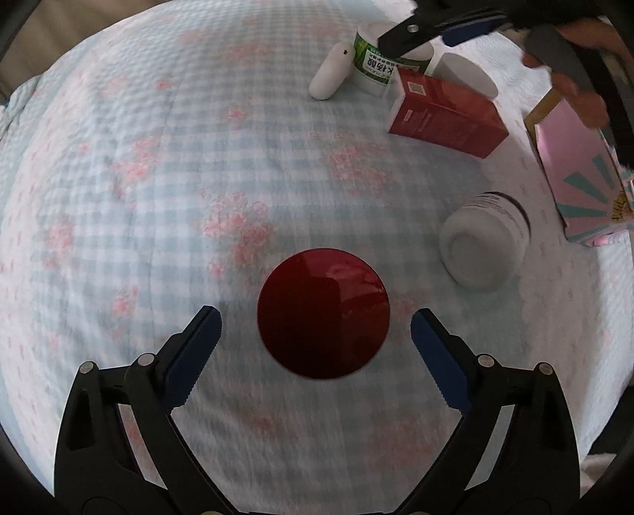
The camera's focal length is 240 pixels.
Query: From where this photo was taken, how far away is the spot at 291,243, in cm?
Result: About 13.2 cm.
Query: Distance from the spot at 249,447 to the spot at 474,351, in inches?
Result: About 5.7 in.
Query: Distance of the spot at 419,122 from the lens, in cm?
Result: About 15.5 cm.
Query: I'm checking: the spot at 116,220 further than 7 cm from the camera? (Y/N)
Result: Y.
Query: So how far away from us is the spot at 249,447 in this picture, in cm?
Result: About 9.4 cm.
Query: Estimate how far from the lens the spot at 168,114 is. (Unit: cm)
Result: About 14.9 cm.
